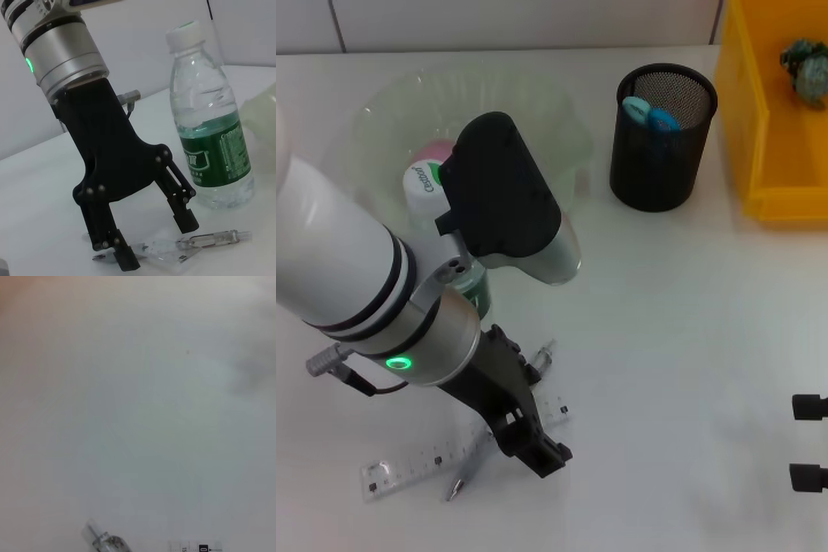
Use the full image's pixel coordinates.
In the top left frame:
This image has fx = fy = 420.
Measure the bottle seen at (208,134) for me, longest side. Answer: Roughly 17.7 cm
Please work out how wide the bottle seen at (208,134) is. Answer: Roughly 5.9 cm
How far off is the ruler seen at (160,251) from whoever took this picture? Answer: Roughly 38.7 cm
